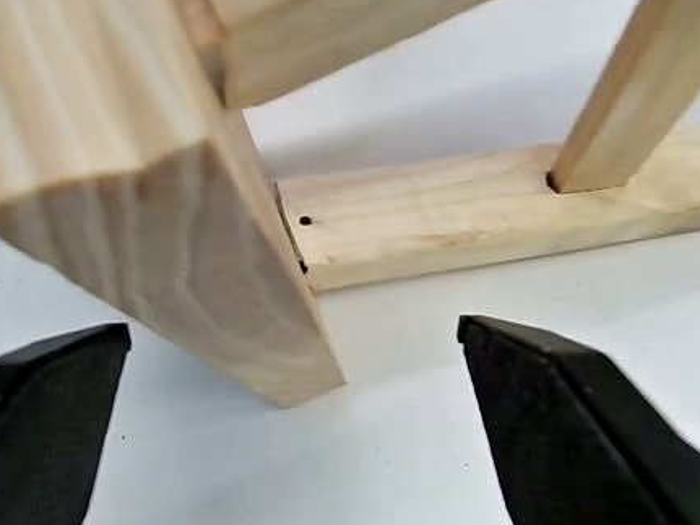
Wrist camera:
Q1. Need to know if the point at (254, 317) is further from the camera than the point at (369, 173).
1. No
2. Yes
A1. 1. No

Q2. Need to know if the point at (626, 83) is further from the camera than the point at (65, 475).
1. No
2. Yes
A2. 2. Yes

Q3. Need to know if the point at (23, 382) is further from the camera than the point at (304, 439).
1. No
2. Yes
A3. 1. No

